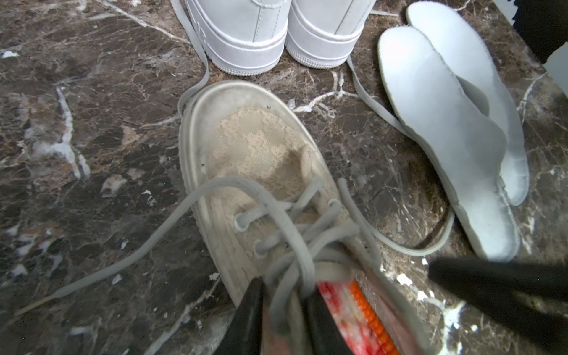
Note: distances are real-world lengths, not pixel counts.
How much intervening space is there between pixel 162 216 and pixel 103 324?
66 mm

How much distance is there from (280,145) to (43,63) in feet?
0.630

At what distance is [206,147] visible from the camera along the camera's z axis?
0.118 metres

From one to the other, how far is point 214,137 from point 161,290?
0.101 meters

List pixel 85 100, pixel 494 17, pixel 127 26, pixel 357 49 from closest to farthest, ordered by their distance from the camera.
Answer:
pixel 85 100, pixel 127 26, pixel 357 49, pixel 494 17

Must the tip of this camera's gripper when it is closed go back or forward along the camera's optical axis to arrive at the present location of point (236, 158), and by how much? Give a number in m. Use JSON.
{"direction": "forward", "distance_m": 0.030}

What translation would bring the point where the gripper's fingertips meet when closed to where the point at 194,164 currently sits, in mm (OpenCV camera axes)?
(-47, -54, 16)

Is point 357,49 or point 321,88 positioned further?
point 357,49

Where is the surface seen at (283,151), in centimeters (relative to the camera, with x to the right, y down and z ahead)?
(0.3, -1.3, 13.5)

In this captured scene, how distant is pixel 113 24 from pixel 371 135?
258mm

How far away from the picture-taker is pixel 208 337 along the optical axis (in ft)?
0.430

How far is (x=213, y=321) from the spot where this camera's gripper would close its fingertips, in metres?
0.073

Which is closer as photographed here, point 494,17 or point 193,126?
point 193,126

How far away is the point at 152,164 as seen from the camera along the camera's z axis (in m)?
0.151

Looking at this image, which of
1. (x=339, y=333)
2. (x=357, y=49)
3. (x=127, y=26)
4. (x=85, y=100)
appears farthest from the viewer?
(x=357, y=49)

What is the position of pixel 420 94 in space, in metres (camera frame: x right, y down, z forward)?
(0.160, -0.082, 0.225)

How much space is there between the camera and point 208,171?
0.376ft

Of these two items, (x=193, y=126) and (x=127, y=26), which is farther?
(x=127, y=26)

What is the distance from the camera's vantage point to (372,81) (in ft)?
0.758

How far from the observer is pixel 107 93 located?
157 millimetres

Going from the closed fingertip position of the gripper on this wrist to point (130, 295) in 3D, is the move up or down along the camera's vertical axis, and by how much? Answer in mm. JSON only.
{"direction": "down", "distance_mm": 24}

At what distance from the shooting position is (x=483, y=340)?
0.176 metres

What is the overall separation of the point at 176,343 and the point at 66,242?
92mm

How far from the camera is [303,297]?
0.075 meters

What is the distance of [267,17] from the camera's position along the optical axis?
139 millimetres

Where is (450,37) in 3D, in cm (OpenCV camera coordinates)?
(21.8, -15.9, 25.1)

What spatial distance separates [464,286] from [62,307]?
0.673 ft
